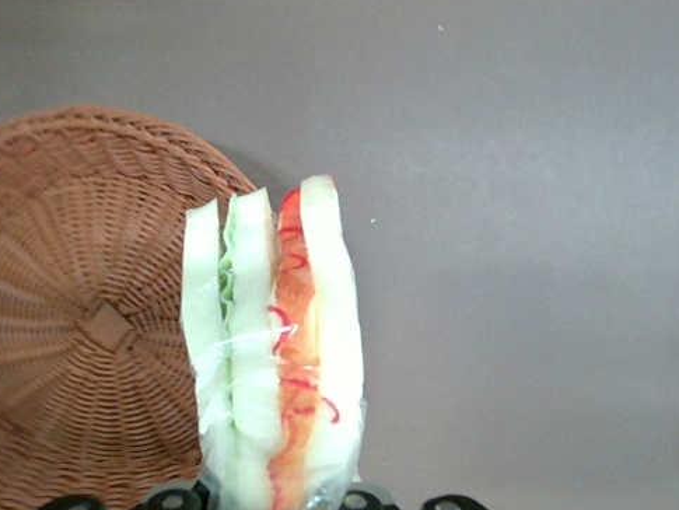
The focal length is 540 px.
point <454, 484>–the sandwich at pixel <273, 359> distance: 0.322 meters.
measured distance the weave at pixel <35, 317> to point <431, 405>: 0.298 meters.
depth at the weave at pixel <35, 317>: 0.384 meters.
depth to point <100, 271>: 0.380 meters.
the sandwich at pixel <273, 359> distance from lens: 0.134 meters.
sensor-to-point <284, 334> distance: 0.138 meters.
depth at point <454, 484>: 0.402 meters.
